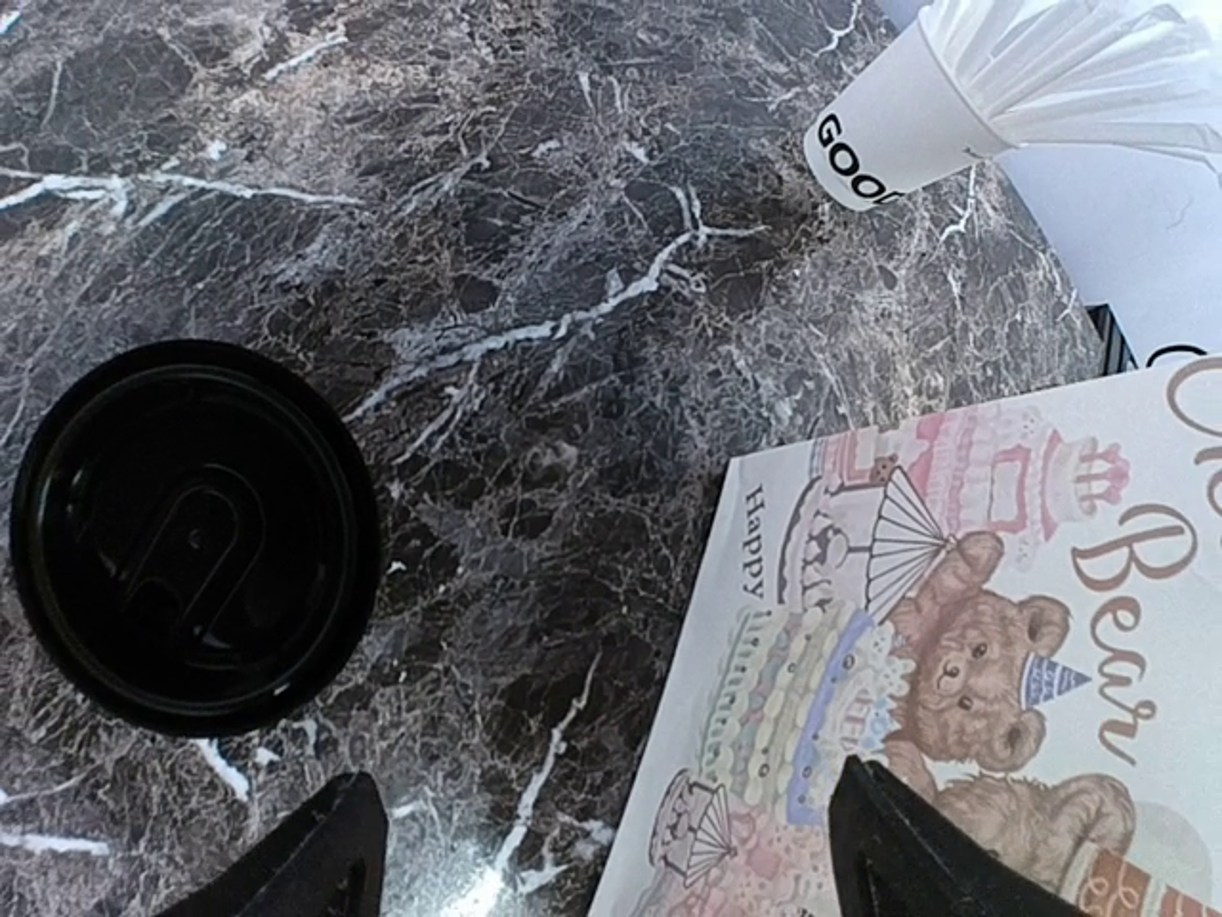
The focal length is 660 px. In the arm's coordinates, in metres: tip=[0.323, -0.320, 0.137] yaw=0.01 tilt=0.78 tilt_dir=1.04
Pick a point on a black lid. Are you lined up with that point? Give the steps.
Black lid: pixel (197, 562)
Where the gripper would land if lowered straight down: (437, 705)
Gap right in the picture ≈ -0.073 m
Gap up in the picture ≈ 0.040 m
Picture right, in the arm's axes = (cos(yaw), sin(yaw)) = (cos(0.01), sin(0.01)) = (1.000, 0.010)
Picture up, in the arm's axes = (-sin(yaw), cos(yaw)) = (-0.010, 1.000)
Move = gap right * picture right + gap up * picture up = -0.073 * (1.000, 0.010) + 0.040 * (-0.010, 1.000) = (-0.073, 0.039) m
Target = tip + move = (0.323, -0.320) + (-0.073, 0.039) = (0.250, -0.281) m
Length of the move = sqrt((-0.073)^2 + 0.039^2) = 0.083 m
Lined up (within 0.02 m)? 0.083 >= 0.02, so no
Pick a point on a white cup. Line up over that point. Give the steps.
White cup: pixel (902, 128)
Where the gripper would land if lowered straight down: (437, 705)
Gap right in the picture ≈ 0.196 m
Gap up in the picture ≈ 0.254 m
Picture right, in the arm's axes = (cos(yaw), sin(yaw)) = (cos(0.01), sin(0.01)) = (1.000, 0.010)
Picture up, in the arm's axes = (-sin(yaw), cos(yaw)) = (-0.010, 1.000)
Move = gap right * picture right + gap up * picture up = 0.196 * (1.000, 0.010) + 0.254 * (-0.010, 1.000) = (0.193, 0.256) m
Target = tip + move = (0.323, -0.320) + (0.193, 0.256) = (0.516, -0.064) m
Length of the move = sqrt(0.193^2 + 0.256^2) = 0.321 m
Lined up to begin with (within 0.02 m)? 0.321 >= 0.02, so no
